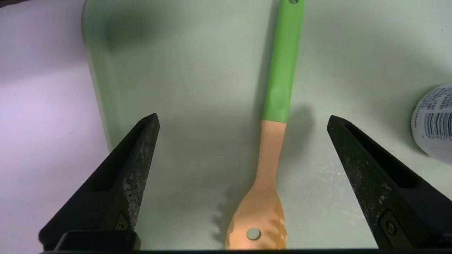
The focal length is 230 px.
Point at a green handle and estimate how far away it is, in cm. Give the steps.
Position in the image: (289, 21)
Endpoints: (271, 58), (296, 61)
Size in pixels = √((296 − 271)² + (61 − 58)²) = 25 px
True size ≈ 1.4 cm
Distance from the camera = focal length × true size / size in pixels = 230 × 1.4 / 25 = 12.9 cm
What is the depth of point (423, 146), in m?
0.132
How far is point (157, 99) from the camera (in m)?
0.148
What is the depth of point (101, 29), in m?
0.143
